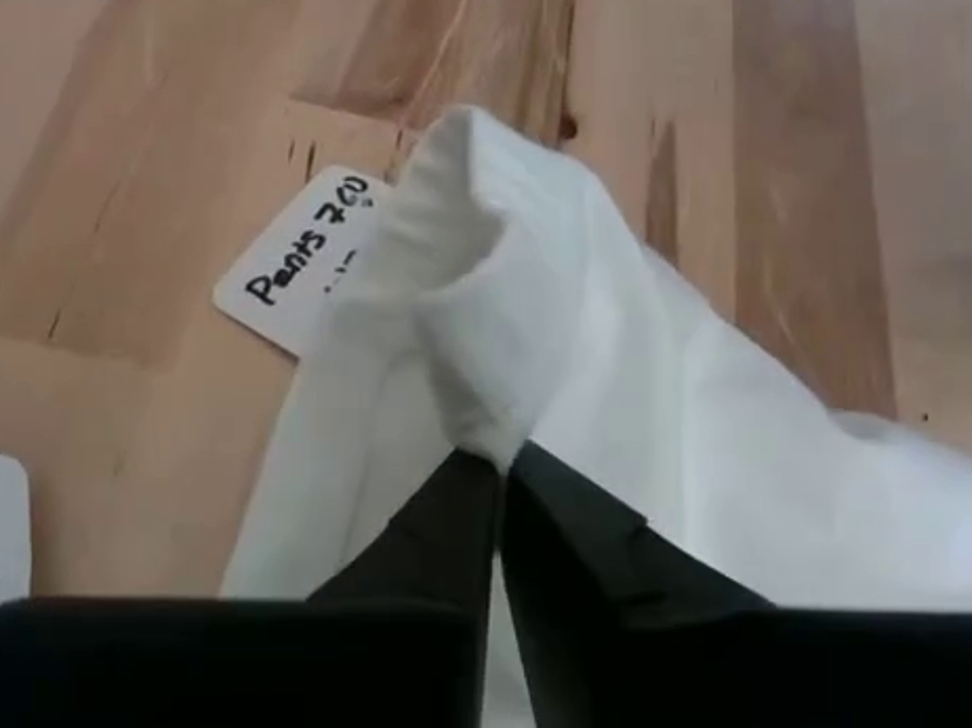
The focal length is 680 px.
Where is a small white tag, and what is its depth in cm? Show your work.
Pixel: (295, 266)
Opposite edges: (266, 228), (343, 271)
Span in pixels = sqrt((343 - 266)**2 + (271 - 228)**2) = 88 px
Physical span ~ 2.2 cm
Depth = focal length * physical span / span in pixels = 680 * 2.2 / 88 = 17.0 cm
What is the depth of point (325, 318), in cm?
16.1
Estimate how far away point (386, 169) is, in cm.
18.1
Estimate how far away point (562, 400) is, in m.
0.13
